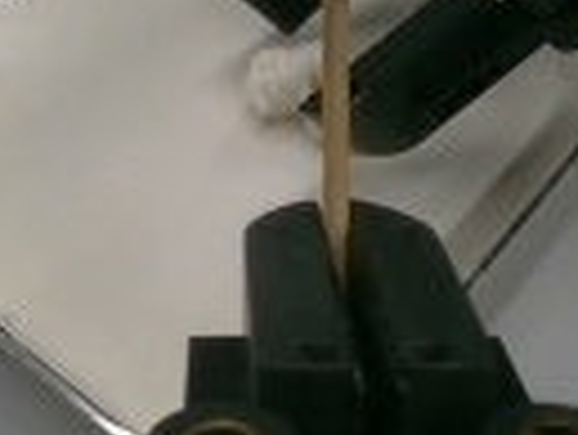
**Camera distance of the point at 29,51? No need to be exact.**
21 centimeters

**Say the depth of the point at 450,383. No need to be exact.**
7 centimeters

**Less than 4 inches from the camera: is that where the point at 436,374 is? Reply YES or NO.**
YES

